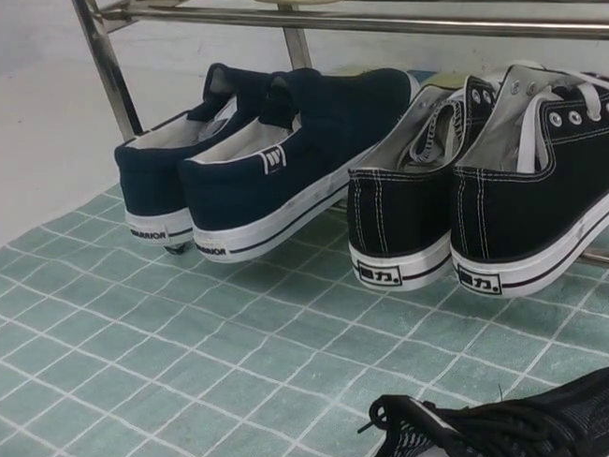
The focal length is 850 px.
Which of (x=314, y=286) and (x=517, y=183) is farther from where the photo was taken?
(x=314, y=286)

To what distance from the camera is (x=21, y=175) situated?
1100 millimetres

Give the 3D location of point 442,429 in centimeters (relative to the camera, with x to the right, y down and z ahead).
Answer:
(5.9, 8.6, 35.9)

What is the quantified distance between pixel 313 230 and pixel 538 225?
32.7 cm

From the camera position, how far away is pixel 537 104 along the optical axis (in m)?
0.50

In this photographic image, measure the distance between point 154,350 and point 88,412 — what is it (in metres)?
0.07

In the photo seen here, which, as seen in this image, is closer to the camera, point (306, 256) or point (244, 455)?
point (244, 455)

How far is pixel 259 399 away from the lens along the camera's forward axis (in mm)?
579

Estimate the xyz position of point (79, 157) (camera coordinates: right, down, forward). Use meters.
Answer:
(-0.286, -0.090, 1.105)

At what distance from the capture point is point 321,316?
651 mm

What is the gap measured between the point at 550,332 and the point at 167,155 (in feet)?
0.97

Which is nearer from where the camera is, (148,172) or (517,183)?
(517,183)

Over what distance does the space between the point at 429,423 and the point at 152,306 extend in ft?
1.34

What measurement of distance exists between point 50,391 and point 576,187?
411 mm

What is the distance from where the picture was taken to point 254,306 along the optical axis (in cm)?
68.7

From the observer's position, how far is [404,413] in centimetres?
37.0

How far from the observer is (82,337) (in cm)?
70.8

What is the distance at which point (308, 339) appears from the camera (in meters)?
0.63

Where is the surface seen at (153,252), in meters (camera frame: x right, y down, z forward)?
(-0.144, 0.023, 0.819)

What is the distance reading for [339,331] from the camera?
0.63m

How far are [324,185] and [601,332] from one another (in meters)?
0.22
